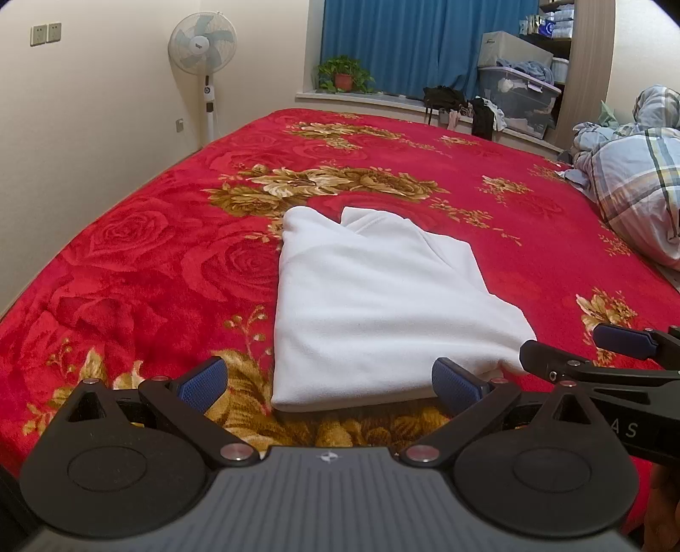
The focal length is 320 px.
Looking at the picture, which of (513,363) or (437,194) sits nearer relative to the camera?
(513,363)

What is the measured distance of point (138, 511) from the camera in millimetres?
36

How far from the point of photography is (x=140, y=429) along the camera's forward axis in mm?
60

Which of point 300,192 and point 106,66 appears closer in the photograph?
point 300,192

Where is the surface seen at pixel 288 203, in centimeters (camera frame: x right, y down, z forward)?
(-7.7, -14.4, 55.3)

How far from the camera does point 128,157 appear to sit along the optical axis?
1407 millimetres

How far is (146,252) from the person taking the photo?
15.49 inches

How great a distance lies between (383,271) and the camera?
1.077 ft

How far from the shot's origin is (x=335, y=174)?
0.697 metres

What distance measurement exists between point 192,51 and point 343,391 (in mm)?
2055

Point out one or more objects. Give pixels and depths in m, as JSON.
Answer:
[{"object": "folded white garment", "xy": [382, 305], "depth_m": 0.287}, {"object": "red blanket", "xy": [149, 263], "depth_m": 0.373}, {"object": "blue curtain", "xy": [400, 46], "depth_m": 2.031}]

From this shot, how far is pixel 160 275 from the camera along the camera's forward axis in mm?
357

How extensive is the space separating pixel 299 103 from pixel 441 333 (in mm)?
2102

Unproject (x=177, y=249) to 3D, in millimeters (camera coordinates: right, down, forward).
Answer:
(-216, -49, 406)

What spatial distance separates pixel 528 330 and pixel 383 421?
0.177 metres

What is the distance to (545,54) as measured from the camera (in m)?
1.504

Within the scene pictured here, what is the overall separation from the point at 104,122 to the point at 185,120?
76.4 centimetres

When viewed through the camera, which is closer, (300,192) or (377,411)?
(377,411)
